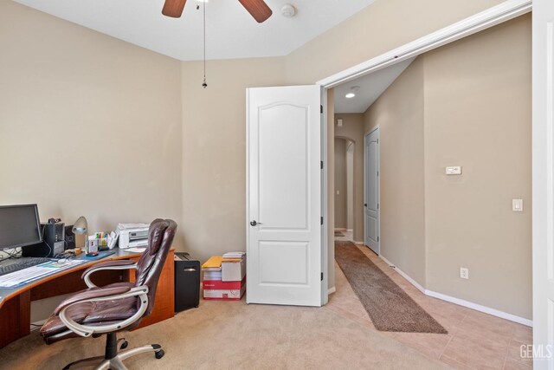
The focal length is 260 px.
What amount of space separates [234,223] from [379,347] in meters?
2.03

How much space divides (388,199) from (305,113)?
2.38 m

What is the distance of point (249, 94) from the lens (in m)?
2.88

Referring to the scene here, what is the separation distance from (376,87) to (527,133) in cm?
230

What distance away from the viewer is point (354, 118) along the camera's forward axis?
229 inches

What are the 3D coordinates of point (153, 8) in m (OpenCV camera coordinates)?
(-1.15, -1.65, 2.43)

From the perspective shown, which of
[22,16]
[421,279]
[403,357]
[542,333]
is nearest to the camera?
[542,333]

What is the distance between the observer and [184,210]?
11.1 ft

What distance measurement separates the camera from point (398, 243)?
3834mm

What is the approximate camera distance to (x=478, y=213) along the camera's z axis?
2.67m

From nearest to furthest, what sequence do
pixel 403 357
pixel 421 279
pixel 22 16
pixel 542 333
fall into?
pixel 542 333 < pixel 403 357 < pixel 22 16 < pixel 421 279

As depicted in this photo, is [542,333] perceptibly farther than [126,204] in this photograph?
No

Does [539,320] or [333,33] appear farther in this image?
[333,33]

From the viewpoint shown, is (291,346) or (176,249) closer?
(291,346)

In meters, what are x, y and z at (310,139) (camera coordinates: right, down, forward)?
(0.35, -0.47, 2.74)

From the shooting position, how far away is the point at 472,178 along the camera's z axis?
107 inches

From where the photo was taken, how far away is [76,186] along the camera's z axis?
8.52ft

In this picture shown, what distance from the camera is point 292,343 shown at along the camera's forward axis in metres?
2.12

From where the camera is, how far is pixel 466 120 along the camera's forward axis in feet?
9.00

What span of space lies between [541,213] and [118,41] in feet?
12.8

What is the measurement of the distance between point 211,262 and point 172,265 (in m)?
0.53

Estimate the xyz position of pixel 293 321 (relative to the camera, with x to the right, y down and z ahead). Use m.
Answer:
(0.16, 1.29, 2.46)

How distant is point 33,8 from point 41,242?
2.09 metres
